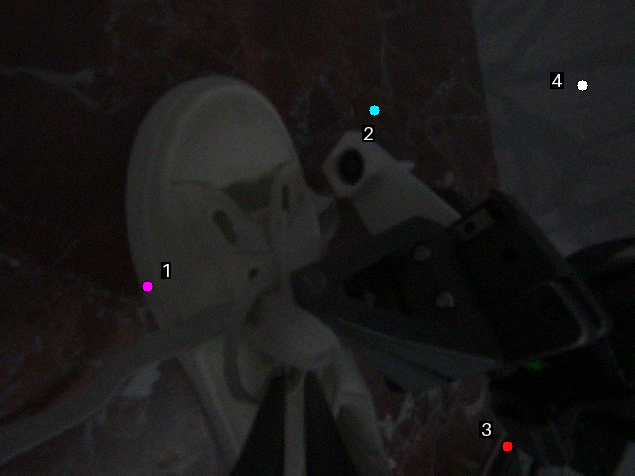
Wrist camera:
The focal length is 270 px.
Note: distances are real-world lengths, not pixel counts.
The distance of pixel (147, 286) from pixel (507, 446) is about 543 mm.
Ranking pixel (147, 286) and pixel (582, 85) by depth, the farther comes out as pixel (582, 85).
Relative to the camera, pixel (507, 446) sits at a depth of 426 mm.
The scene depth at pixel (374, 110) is 278 mm.
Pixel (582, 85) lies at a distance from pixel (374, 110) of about 401 mm.
